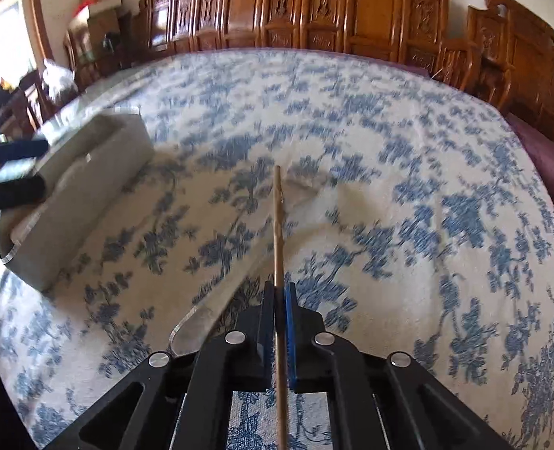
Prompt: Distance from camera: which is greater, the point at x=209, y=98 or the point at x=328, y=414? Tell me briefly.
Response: The point at x=209, y=98, by depth.

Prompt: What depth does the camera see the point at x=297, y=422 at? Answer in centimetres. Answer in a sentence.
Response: The camera is 9.4 cm from the point at x=297, y=422.

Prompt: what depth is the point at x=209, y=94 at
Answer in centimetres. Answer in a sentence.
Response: The point at x=209, y=94 sits about 34.5 cm away.

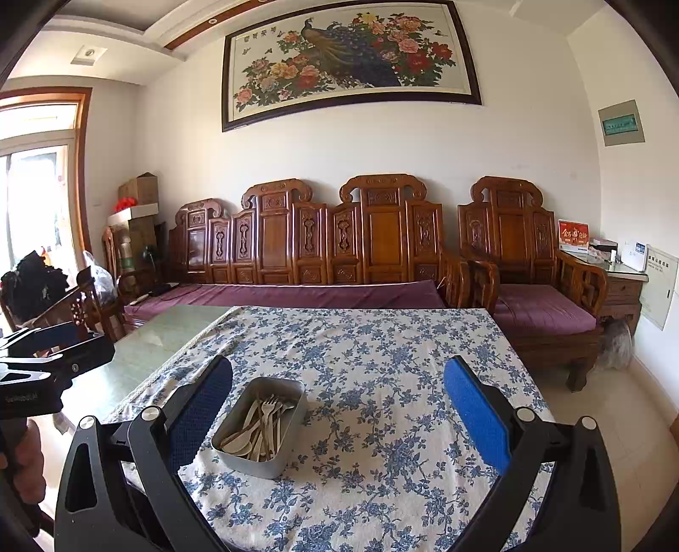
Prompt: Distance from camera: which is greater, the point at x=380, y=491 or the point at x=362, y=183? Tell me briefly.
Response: The point at x=362, y=183, by depth.

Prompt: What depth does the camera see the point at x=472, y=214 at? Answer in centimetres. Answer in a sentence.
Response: The camera is 138.3 cm from the point at x=472, y=214.

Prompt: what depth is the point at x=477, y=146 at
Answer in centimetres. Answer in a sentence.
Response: The point at x=477, y=146 sits about 129.0 cm away.

